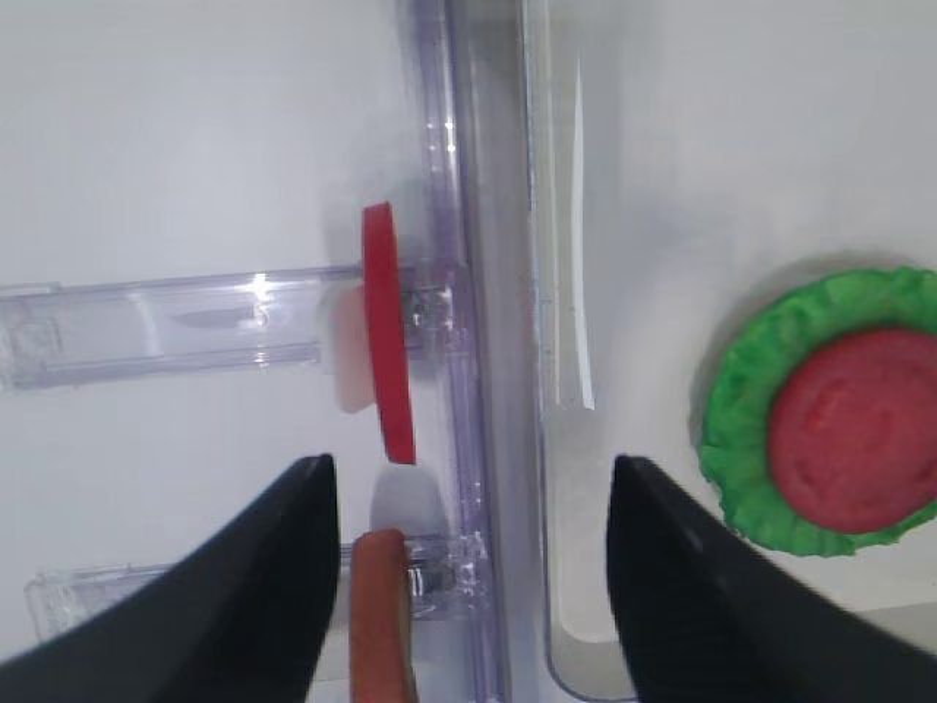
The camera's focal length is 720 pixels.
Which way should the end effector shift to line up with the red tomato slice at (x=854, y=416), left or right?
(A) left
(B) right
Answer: (B)
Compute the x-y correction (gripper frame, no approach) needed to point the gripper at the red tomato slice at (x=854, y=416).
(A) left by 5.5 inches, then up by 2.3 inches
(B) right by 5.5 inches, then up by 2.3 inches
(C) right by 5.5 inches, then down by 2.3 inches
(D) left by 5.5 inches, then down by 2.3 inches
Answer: (C)
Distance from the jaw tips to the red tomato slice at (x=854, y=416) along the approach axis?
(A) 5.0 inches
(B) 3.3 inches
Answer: (A)
